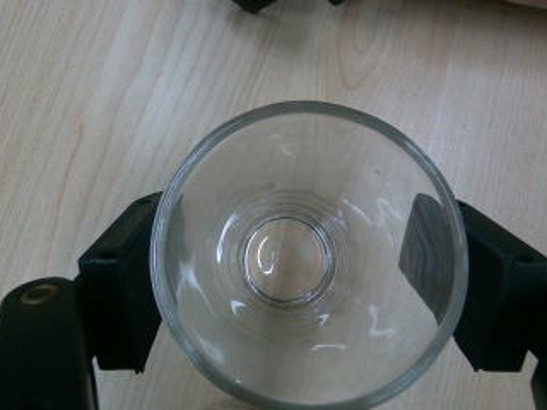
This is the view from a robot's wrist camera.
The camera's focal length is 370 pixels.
Operator: Tell me how far into the scene the wooden table @ (2,111) sits, measured from the camera. In cm, please. Just the number.
Robot: 19.2
Operator: What depth does the camera see point (76,224) at? In cm, please. Just the number.
Robot: 18.4
Operator: For this image, is the camera closer to point (481,149) or not, when compared with point (120,258)? Reply YES or NO.
Robot: NO
Operator: How far is point (462,111) from where the picture was taken? In cm, please. Just the number.
Robot: 19.4
